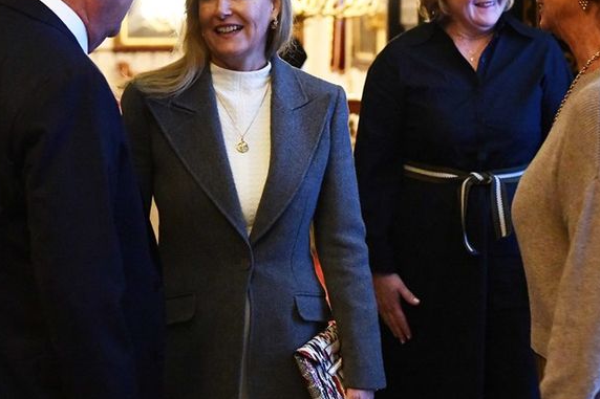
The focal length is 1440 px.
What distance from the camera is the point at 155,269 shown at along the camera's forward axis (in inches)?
97.0

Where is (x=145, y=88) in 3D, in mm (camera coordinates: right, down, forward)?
(-328, -236, 3046)

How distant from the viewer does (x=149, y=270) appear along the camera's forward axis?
2406mm

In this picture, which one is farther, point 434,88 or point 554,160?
point 434,88

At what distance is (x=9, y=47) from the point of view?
229cm

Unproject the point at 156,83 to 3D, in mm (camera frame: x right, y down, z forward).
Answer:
(-304, -247, 3048)

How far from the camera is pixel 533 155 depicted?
365 centimetres

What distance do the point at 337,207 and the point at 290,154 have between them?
161 millimetres

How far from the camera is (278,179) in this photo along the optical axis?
2.96 meters

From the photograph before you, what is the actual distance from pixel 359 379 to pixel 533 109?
0.98 meters

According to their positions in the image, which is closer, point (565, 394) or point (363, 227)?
point (565, 394)

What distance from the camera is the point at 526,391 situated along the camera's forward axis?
3.60 meters

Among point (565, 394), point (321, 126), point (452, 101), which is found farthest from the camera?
point (452, 101)

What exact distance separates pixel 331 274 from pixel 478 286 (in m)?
0.65

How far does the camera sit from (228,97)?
120 inches

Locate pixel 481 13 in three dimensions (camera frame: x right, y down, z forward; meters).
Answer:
(0.46, -0.47, 3.62)

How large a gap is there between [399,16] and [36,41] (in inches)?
145

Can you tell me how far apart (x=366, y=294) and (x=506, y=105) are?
0.79m

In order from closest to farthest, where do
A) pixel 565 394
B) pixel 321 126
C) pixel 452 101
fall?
1. pixel 565 394
2. pixel 321 126
3. pixel 452 101

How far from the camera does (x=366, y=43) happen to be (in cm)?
1278

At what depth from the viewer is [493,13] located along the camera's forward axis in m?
3.64

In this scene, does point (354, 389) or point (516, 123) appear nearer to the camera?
point (354, 389)

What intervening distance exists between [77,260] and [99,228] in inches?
2.4
